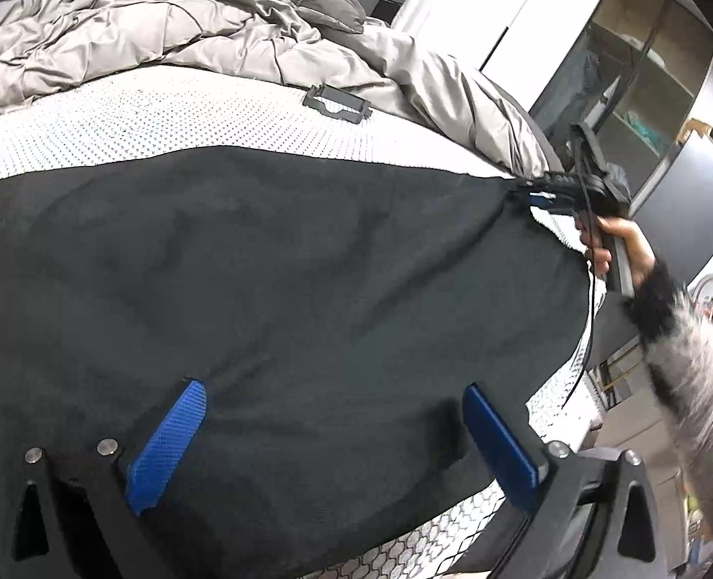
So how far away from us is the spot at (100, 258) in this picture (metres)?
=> 0.140 metres
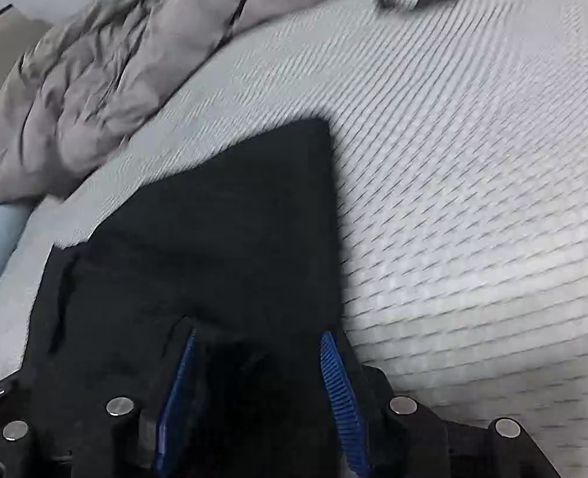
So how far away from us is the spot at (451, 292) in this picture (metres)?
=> 0.146 metres
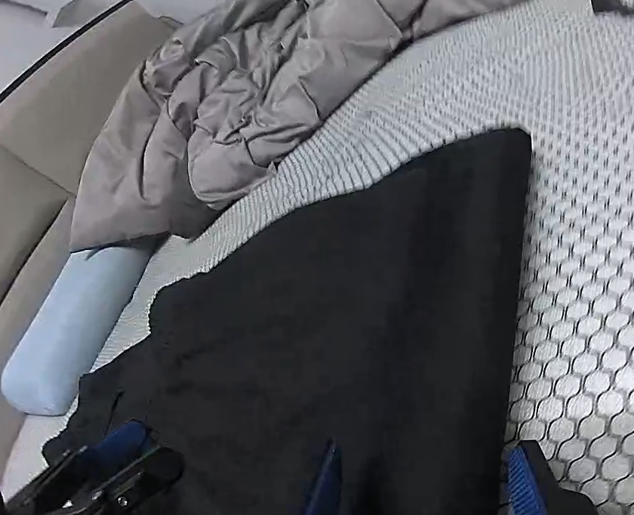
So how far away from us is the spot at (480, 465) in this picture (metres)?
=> 0.115 metres
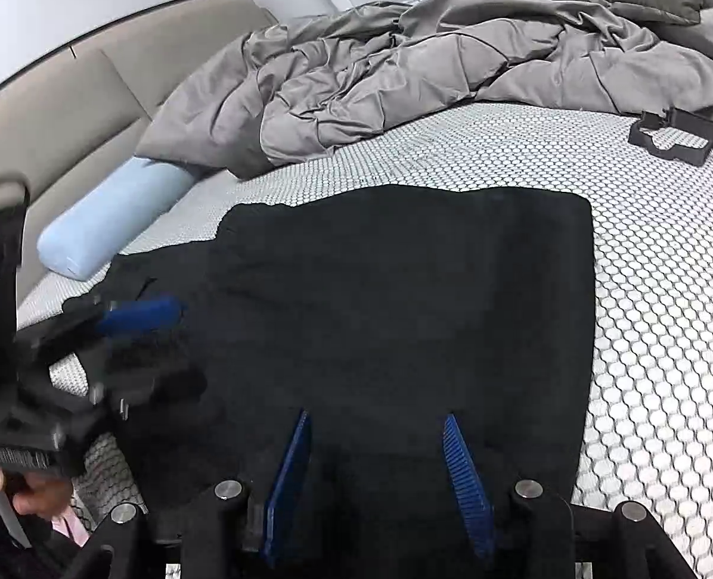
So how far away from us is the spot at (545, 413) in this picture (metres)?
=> 0.127 metres
